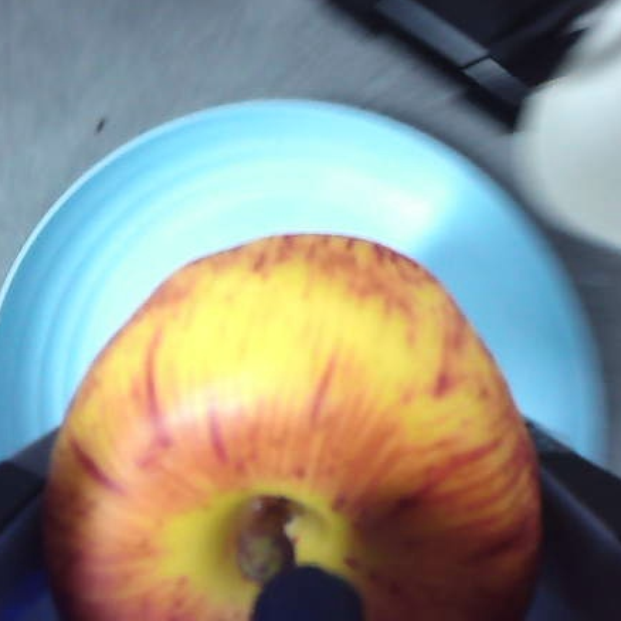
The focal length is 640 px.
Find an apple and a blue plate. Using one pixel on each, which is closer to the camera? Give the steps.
Apple: at (295, 438), depth ≈ 7.5 cm
Blue plate: at (287, 197), depth ≈ 23.4 cm
Depths: 7.5 < 23.4
Closer to the camera: apple
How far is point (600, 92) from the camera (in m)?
0.172
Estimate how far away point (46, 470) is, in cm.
9.3
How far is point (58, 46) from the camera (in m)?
0.259
